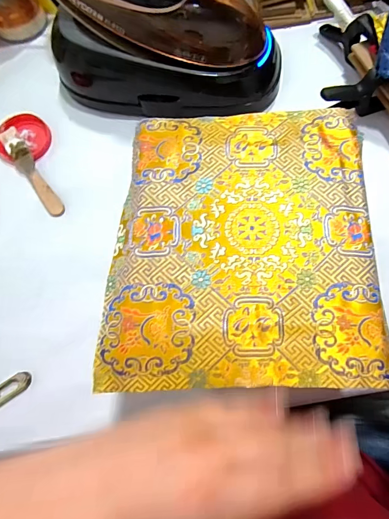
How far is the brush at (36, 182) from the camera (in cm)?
43.1
